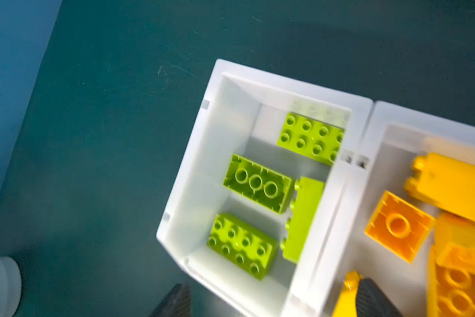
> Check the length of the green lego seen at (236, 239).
63 millimetres.
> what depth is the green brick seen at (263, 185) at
224 millimetres.
